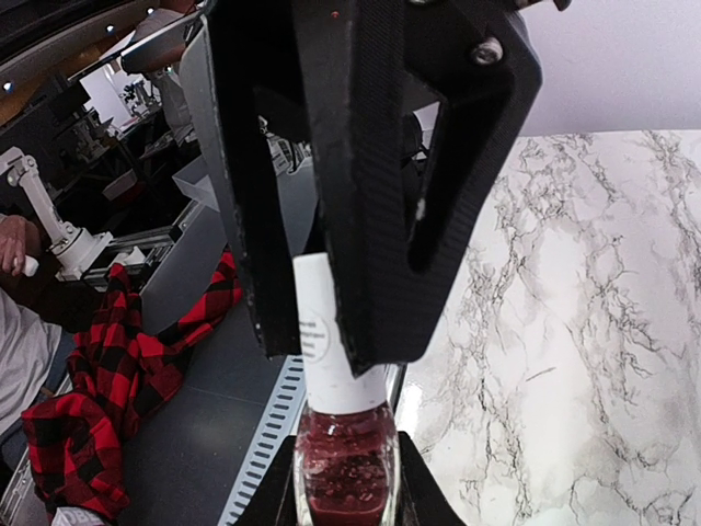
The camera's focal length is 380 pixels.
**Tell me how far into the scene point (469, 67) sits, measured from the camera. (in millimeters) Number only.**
70

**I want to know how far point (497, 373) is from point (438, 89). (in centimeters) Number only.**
28.0

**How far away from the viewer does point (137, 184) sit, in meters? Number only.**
2.516

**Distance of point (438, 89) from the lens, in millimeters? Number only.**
78

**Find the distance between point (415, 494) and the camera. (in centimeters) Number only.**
6.2

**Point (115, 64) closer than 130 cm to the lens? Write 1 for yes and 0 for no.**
0

